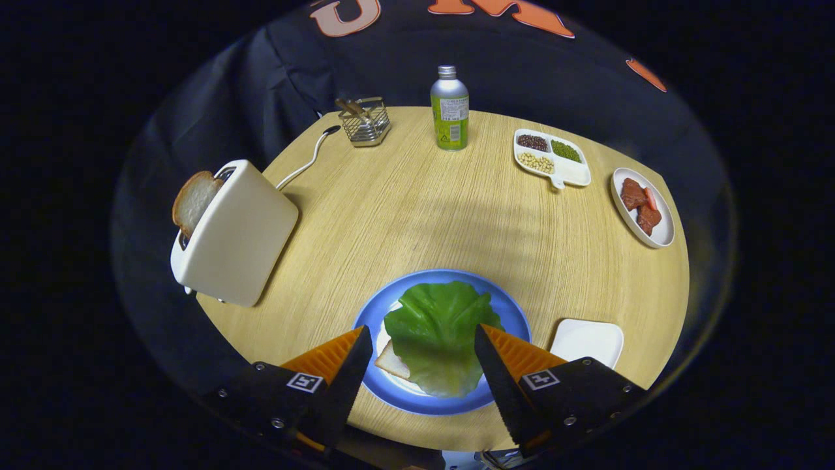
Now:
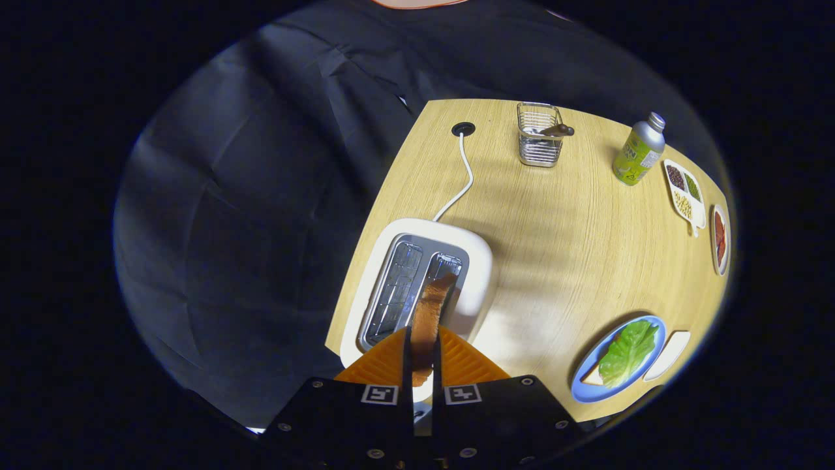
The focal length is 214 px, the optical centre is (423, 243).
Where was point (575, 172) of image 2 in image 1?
[396, 146]
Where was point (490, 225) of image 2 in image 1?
[309, 189]
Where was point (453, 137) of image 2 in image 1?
[321, 136]
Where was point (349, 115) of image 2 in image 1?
[273, 123]
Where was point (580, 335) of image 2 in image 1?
[361, 286]
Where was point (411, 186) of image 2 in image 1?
[278, 170]
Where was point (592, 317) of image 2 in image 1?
[376, 266]
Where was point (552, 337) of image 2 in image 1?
[330, 285]
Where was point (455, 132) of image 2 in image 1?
[325, 133]
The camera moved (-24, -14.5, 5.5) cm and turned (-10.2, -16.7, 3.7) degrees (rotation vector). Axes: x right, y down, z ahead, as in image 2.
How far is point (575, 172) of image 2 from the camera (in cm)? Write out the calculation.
In image 1: (396, 146)
Lens distortion: too large to triangulate
Estimated depth ≈ 29.9 cm
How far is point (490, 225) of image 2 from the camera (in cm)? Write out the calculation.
In image 1: (309, 189)
Lens distortion: too large to triangulate
Estimated depth ≈ 34.7 cm
